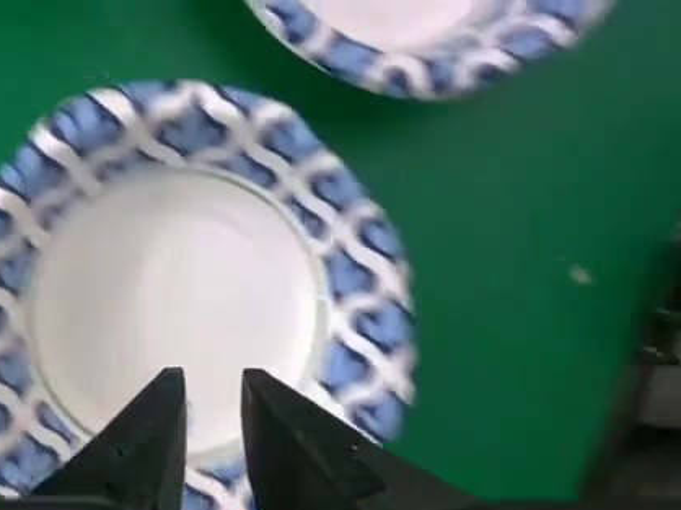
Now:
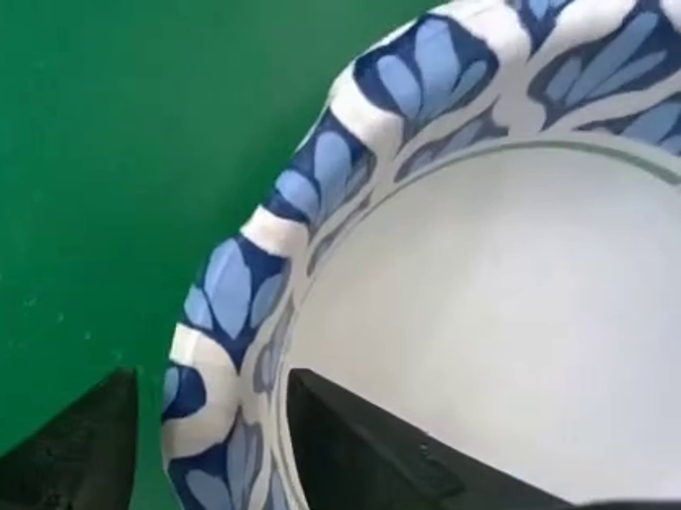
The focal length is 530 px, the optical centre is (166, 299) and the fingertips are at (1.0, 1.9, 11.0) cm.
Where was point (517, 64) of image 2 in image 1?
[135, 124]
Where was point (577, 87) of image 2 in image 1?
[184, 140]
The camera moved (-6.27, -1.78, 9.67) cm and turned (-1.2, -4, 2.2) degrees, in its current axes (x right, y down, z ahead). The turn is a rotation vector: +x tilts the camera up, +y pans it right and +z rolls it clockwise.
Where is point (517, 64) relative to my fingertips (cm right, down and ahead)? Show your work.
Match in image 1: (135, 124)
Lens distortion: small
Without the rotation = (135, 124) rotated by (1.2, 4, -2.2) degrees = (165, 113)
Parallax in x = 165 - 517 = -352 px
Pixels from centre = 165 - 166 = -1 px
Depth = (focal length * move right - pixels from centre * move ahead) / parallax = (530 * (-6.27) - (-1) * 9.67) / (-352) = (-3323.1 - (-9.67)) / (-352) = -3313.43 / (-352) = 9.4 cm
Right of the camera = (x - centre x) * depth / focal length = (517 - 166) * 9.4 / 530 = 6.2 cm
Down from the camera = (y - centre y) * depth / focal length = (64 - 299) * 9.4 / 530 = -4.2 cm
From the fingertips = (right, down, depth) - fingertips = (6.2, -4.2, 9.4) - (1.0, 1.9, 11.0) = (5.2, -6.1, -1.6) cm
Between the fingers? no
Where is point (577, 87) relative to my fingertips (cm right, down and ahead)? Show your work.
Match in image 1: (184, 140)
Lens distortion: small
Without the rotation = (184, 140) rotated by (1.2, 4, -2.2) degrees = (215, 126)
Parallax in x = 215 - 577 = -362 px
Pixels from centre = 215 - 166 = 49 px
Depth = (focal length * move right - pixels from centre * move ahead) / parallax = (530 * (-6.27) - 49 * 9.67) / (-362) = (-3323.1 - 473.83) / (-362) = -3796.93 / (-362) = 10.5 cm
Right of the camera: about 8.3 cm
Down from the camera: about -4.3 cm
From the fingertips = (right, down, depth) - fingertips = (8.3, -4.3, 10.5) - (1.0, 1.9, 11.0) = (7.3, -6.2, -0.5) cm
Between the fingers? no
